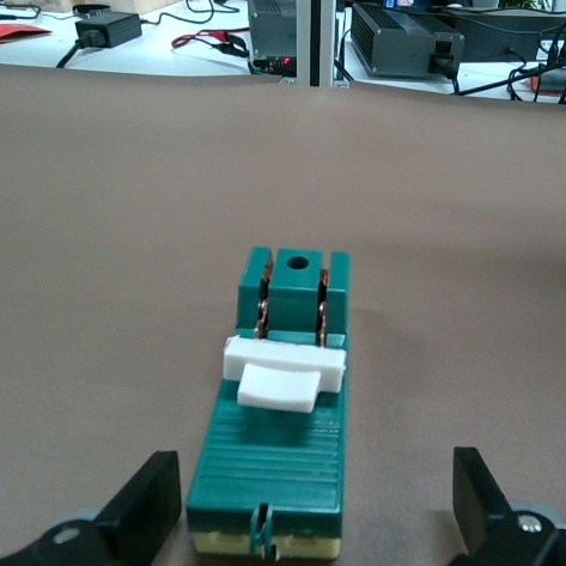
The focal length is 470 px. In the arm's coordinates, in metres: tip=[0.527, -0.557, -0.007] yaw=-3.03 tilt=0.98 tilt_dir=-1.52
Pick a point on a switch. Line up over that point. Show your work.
Switch: at (278, 411)
Spot straight below the gripper: (319, 459)
Error right in the image ≈ -0.013 m
Error up in the image ≈ -0.003 m
Image right, in the arm's axes = (cos(yaw), sin(yaw)) = (cos(-3.03), sin(-3.03)) = (-0.994, -0.111)
Image up, in the arm's axes = (-sin(yaw), cos(yaw)) = (0.111, -0.994)
Move = error right × image right + error up × image up = -0.013 × (-0.994, -0.111) + (-0.003) × (0.111, -0.994) = (0.013, 0.004) m
Goal = tip + move = (0.527, -0.557) + (0.013, 0.004) = (0.540, -0.553) m
Length of the move = √(0.013² + 0.004²) = 0.014 m
Lined up before the move (within 0.02 m)? 0.014 < 0.02, so yes
